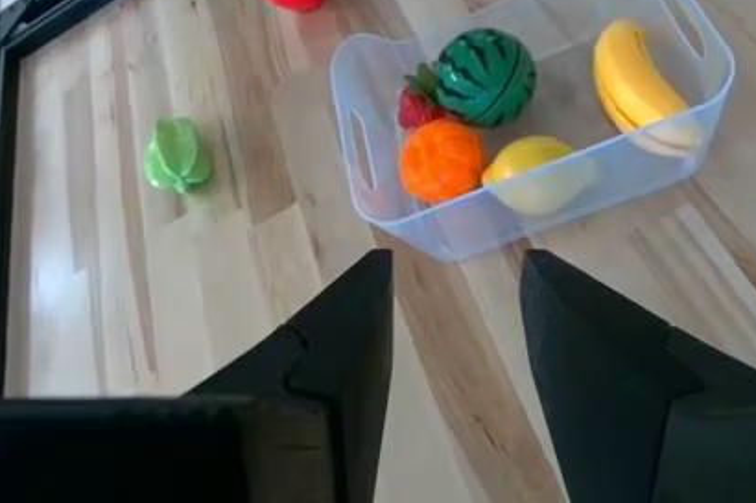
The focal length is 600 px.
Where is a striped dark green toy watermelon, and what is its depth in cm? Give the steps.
Pixel: (485, 67)
Edge pixels: (455, 116), (515, 36)
Apparent size = √((515 - 455)² + (116 - 36)²) = 100 px
True size ≈ 5.8 cm
Depth = focal length · true size / apparent size = 600 · 5.8 / 100 = 34.8 cm
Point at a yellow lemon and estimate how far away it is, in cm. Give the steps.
Pixel: (543, 192)
Edge pixels: (510, 145), (567, 202)
Apparent size = √((567 - 510)² + (202 - 145)²) = 81 px
True size ≈ 4.3 cm
Depth = focal length · true size / apparent size = 600 · 4.3 / 81 = 31.9 cm
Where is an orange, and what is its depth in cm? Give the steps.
Pixel: (439, 163)
Edge pixels: (401, 173), (480, 147)
Apparent size = √((480 - 401)² + (173 - 147)²) = 83 px
True size ≈ 4.8 cm
Depth = focal length · true size / apparent size = 600 · 4.8 / 83 = 34.7 cm
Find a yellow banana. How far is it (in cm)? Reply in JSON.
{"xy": [640, 98], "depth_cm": 31.8}
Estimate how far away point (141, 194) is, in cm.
49.2
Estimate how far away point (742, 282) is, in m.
0.30
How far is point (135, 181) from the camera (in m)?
0.50
